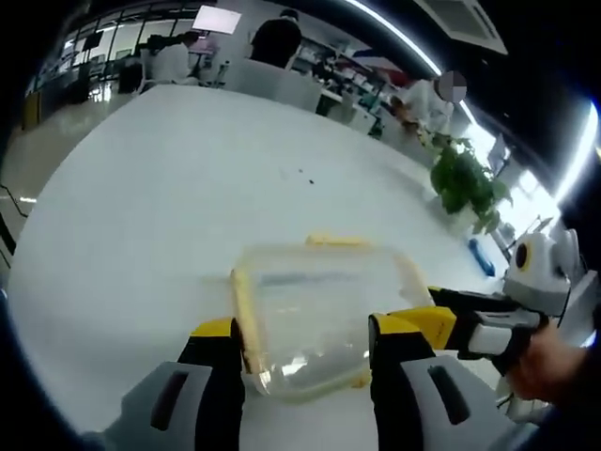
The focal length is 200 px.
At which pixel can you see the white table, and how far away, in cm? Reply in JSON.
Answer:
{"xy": [168, 207], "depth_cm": 19.5}

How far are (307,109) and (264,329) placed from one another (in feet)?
3.062

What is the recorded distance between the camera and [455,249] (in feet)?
1.582

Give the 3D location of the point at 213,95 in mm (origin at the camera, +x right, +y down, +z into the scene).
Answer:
(-325, -457, 534)

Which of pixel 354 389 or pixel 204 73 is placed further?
pixel 204 73

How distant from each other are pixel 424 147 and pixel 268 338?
1437 mm

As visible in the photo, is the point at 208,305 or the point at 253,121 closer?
the point at 208,305

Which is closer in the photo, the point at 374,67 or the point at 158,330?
the point at 158,330

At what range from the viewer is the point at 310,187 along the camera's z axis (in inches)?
13.57

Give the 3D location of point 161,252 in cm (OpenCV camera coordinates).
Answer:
(-14.4, 2.6, 15.8)

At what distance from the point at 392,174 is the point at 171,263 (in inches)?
27.55

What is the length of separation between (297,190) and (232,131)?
0.220 meters

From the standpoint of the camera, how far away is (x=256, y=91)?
2.291ft

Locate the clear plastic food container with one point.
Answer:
(319, 315)

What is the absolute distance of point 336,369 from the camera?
5.70 inches

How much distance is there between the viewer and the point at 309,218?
0.286 m

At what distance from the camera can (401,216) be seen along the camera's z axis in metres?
0.432

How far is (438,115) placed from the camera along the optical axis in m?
1.027

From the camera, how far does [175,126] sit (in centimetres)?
31.5
